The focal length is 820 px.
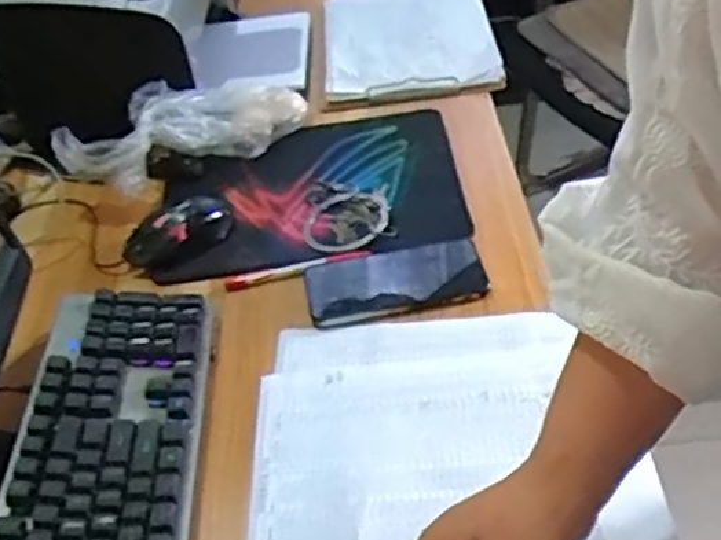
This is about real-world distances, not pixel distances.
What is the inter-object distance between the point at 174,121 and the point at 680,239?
0.62m

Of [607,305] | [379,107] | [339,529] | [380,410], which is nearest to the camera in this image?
[607,305]

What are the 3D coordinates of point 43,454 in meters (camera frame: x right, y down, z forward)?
(-0.226, 0.132, 0.589)

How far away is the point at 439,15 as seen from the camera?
3.813 ft

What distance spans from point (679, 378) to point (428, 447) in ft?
0.87

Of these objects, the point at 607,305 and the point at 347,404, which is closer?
the point at 607,305

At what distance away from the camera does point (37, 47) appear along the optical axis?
0.93m

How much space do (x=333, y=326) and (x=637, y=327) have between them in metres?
0.38

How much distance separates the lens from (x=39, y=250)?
85.0 centimetres

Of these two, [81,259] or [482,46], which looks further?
[482,46]

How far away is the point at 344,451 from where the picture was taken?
2.060 feet

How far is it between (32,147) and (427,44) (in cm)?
51.8

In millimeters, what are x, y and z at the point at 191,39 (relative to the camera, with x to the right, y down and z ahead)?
(-221, -303, 1097)

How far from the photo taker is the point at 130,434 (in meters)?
0.61

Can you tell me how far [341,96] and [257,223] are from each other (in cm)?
25.3

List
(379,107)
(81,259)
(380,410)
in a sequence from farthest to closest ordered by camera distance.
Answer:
(379,107)
(81,259)
(380,410)

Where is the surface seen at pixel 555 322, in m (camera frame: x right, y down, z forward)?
(0.165, 0.044, 0.696)

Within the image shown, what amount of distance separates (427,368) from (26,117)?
61.4cm

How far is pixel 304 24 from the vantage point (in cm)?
117.0

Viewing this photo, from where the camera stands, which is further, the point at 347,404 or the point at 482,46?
the point at 482,46

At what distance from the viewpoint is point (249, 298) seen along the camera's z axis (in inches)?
30.71

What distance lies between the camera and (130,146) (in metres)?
0.85

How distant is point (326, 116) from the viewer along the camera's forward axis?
1.00 metres
